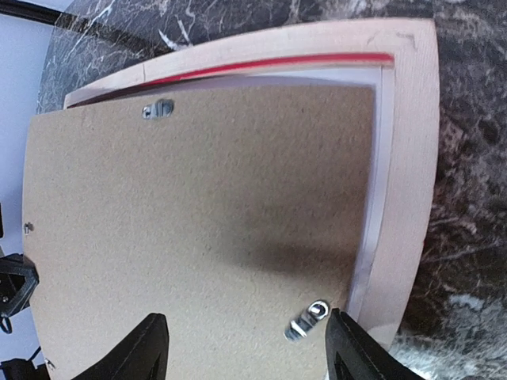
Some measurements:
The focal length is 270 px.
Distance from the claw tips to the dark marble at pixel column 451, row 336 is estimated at 8.7 centimeters.
